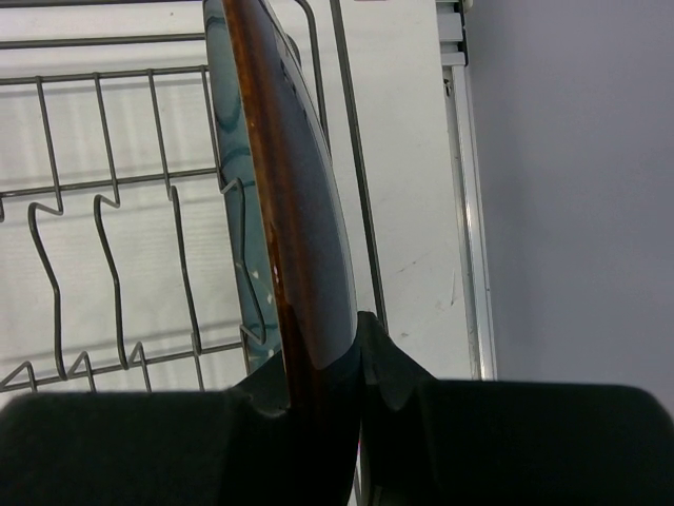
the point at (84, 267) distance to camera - 10.2 in
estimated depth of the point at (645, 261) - 8.4 in
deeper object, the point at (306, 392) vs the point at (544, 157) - The point at (544, 157)
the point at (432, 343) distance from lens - 12.2 in
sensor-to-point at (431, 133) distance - 12.0 in
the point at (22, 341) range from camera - 10.0 in
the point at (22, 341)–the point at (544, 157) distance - 14.0 in
